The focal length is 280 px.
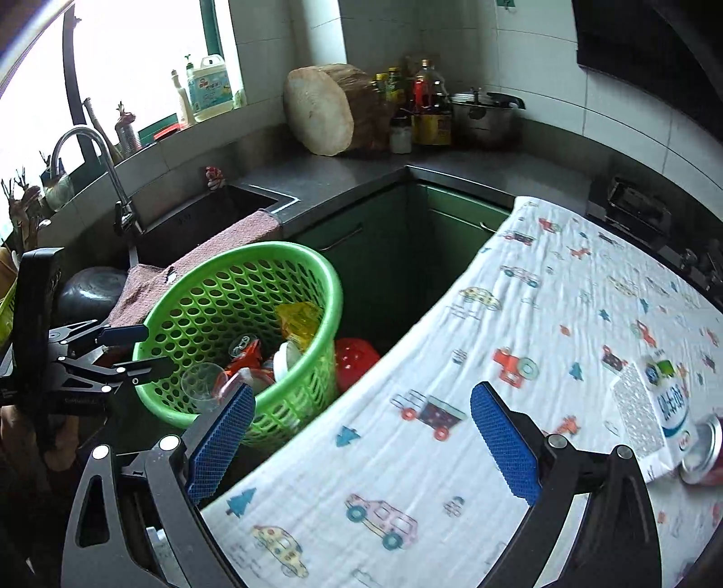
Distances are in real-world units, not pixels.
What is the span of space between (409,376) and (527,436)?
0.501 ft

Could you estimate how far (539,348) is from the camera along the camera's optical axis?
21.7cm

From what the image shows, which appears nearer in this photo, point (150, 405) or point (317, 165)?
point (150, 405)

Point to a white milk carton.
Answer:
[655,407]

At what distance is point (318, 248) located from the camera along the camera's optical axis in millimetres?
557

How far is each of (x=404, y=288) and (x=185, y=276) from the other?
658 millimetres

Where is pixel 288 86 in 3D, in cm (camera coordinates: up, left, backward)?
(69.9, 22.6, -65.0)

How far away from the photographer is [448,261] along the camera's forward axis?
0.71 metres

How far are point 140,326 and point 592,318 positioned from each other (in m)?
0.48

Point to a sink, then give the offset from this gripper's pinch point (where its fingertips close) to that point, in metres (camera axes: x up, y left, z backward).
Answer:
(204, 217), offset (0.304, 0.466, -0.572)

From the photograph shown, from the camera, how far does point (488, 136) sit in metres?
0.69

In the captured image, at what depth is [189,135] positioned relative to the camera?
0.61m

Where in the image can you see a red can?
[705, 452]

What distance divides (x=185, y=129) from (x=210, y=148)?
0.11 metres

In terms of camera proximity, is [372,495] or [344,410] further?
[344,410]

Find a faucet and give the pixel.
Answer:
(116, 181)

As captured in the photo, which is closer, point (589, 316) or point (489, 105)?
point (589, 316)

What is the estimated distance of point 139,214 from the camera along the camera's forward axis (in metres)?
0.60

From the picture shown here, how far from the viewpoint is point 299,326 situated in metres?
0.34

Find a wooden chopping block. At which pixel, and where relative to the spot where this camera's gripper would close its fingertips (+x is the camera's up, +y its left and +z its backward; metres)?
(321,109), offset (0.584, 0.109, -0.491)

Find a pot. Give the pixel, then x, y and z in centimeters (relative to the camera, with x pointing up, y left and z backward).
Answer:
(484,118), at (57.4, -37.4, -63.8)

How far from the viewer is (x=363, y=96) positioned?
0.53 m

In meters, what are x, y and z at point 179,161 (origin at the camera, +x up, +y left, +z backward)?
(0.449, 0.556, -0.634)
